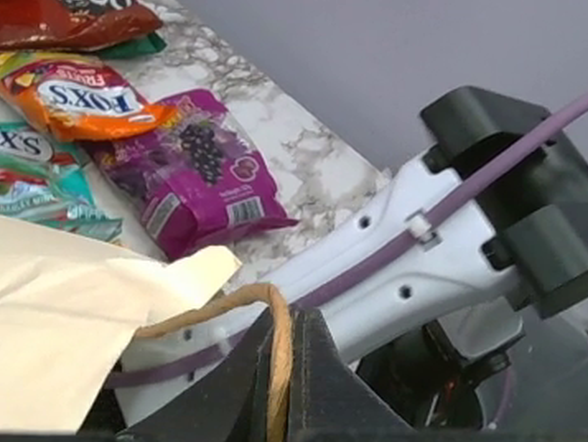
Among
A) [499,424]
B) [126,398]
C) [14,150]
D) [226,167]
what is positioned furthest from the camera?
[499,424]

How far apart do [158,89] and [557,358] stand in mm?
578

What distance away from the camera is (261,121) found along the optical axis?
770mm

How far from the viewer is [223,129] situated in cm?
64.4

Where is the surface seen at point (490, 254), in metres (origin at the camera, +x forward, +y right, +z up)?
(0.244, 0.075, -0.013)

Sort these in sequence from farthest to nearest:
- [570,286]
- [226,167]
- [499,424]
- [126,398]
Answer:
[499,424] → [226,167] → [126,398] → [570,286]

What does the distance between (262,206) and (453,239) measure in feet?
1.22

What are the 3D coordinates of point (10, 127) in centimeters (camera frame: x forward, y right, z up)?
(56.6, -24.4, 8.0)

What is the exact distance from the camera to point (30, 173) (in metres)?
0.50

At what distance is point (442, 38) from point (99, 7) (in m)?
0.38

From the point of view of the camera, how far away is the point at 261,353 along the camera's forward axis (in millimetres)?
109

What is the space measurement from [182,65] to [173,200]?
26.0 centimetres

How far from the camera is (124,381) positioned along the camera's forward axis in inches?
11.18

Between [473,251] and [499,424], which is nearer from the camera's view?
[473,251]

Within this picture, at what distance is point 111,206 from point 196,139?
0.10m

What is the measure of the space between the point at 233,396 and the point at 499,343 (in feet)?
1.51

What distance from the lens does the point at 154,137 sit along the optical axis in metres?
0.59

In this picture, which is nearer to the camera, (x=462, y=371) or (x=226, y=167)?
(x=462, y=371)

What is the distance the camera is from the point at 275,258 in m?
0.65

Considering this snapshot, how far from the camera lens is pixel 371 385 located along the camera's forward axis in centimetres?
59.4

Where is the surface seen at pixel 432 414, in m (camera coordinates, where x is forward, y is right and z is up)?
(0.574, 0.125, -0.175)

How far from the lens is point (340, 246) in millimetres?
268
